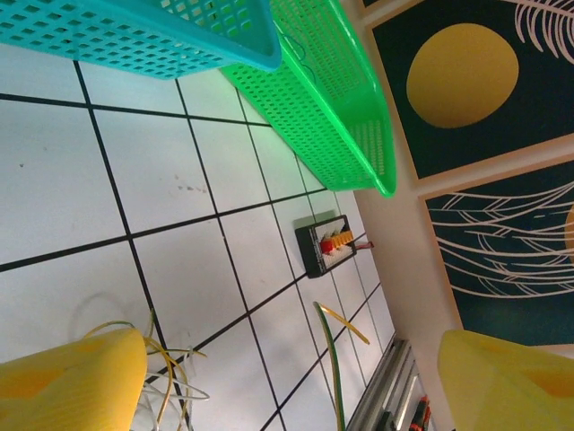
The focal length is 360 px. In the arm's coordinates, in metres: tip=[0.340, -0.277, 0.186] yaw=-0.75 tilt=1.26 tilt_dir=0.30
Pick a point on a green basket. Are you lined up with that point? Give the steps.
Green basket: at (321, 101)
Where the gripper would land if lowered straight down: (2, 378)
Error right in the picture ≈ 0.165 m
Error up in the picture ≈ 0.281 m
Picture right, in the arm's axes = (cos(yaw), sin(yaw)) = (cos(-0.75), sin(-0.75)) = (0.732, -0.682)
Picture up, in the arm's axes = (-sin(yaw), cos(yaw)) = (0.682, 0.732)
Move = error right × picture right + error up × picture up = 0.165 × (0.732, -0.682) + 0.281 × (0.682, 0.732) = (0.312, 0.093) m
New position = tip + move = (0.340, -0.277) + (0.312, 0.093) = (0.652, -0.184) m
Length of the move = √(0.312² + 0.093²) = 0.326 m
Lined up (within 0.02 m)? 0.326 ≥ 0.02, so no
